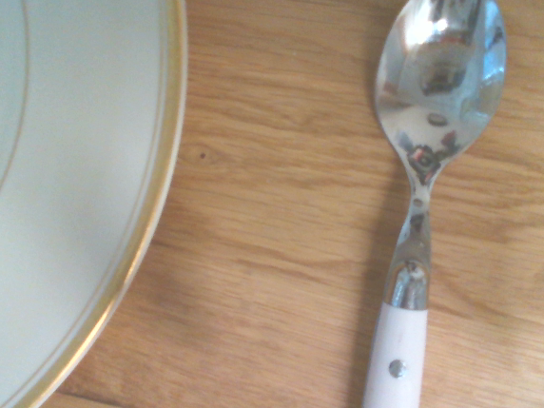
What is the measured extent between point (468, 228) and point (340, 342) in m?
0.052

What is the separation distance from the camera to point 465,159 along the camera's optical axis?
0.174m

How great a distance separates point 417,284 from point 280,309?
0.141 ft

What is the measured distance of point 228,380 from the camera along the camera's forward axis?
7.12 inches

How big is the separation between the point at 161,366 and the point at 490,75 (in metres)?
0.131

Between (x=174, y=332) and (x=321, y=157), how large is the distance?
71mm

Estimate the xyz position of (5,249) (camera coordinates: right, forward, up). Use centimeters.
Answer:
(-7.3, 16.2, -1.3)

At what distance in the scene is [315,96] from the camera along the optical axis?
0.177 m

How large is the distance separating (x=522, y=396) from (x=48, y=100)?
6.38 inches

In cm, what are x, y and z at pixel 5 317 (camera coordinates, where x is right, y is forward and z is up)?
(-7.2, 15.9, -3.1)

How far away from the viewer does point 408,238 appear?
167mm

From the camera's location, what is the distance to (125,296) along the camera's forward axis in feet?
0.602

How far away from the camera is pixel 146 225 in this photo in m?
0.151

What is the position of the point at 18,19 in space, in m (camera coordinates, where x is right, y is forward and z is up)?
(-0.072, 0.165, 0.052)

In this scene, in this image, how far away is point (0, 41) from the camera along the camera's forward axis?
0.554 ft

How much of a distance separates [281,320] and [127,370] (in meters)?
0.051

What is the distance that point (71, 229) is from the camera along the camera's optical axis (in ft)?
0.511

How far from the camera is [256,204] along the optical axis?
0.588ft
